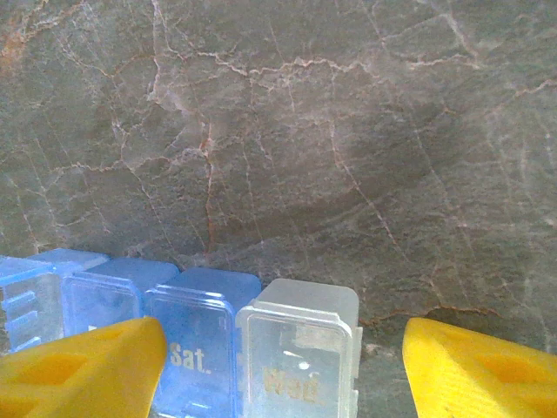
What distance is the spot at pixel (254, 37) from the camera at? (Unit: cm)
The estimated depth of the spot at pixel (254, 37) from the camera is 9.2 centimetres.
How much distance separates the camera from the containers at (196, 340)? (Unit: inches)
From the viewpoint of this photo, the containers at (196, 340) is 3.5 inches away.
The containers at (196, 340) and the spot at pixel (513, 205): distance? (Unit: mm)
Going straight from the containers at (196, 340) to the spot at pixel (513, 205) covers 85 millimetres.
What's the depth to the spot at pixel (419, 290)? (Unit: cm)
In this image, the depth of the spot at pixel (419, 290) is roughly 9.1 centimetres.
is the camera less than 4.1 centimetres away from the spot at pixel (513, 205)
no
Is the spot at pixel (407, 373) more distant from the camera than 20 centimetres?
no
